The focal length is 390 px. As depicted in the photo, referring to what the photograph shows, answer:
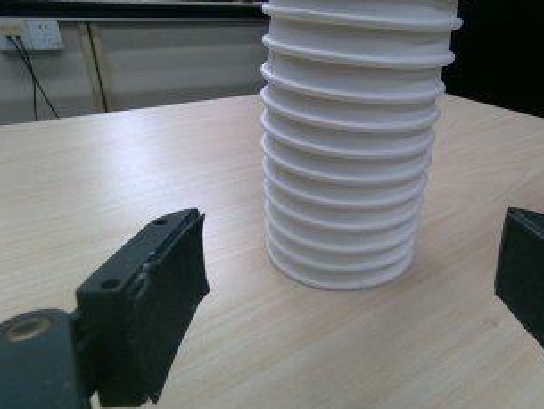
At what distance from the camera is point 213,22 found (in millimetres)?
1612

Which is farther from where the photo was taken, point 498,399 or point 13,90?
point 13,90

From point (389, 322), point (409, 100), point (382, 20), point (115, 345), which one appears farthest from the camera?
point (389, 322)

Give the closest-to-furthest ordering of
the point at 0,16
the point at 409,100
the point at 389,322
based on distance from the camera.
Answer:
the point at 409,100
the point at 389,322
the point at 0,16

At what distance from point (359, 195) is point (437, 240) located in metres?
0.094

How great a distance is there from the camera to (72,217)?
26.5 centimetres

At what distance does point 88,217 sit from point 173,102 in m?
1.491

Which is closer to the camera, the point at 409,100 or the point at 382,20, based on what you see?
the point at 382,20

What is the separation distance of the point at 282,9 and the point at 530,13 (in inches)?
29.73

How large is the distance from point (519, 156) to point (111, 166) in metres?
0.377

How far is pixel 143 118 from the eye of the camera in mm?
457

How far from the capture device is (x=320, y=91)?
15.3 centimetres

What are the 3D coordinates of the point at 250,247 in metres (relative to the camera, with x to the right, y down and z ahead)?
(-0.012, 0.025, 0.233)

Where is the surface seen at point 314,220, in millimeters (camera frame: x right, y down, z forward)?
(21, 8, 183)

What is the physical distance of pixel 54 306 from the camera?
195 millimetres

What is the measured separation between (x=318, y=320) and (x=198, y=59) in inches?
64.50

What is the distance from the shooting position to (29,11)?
50.89 inches

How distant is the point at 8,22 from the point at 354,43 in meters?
1.495

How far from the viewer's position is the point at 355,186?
16.8cm

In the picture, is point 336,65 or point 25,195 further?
point 25,195

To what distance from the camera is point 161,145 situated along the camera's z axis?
1.254ft

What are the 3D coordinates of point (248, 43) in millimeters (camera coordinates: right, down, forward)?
(-98, -709, 1727)

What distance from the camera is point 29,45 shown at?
1.326m
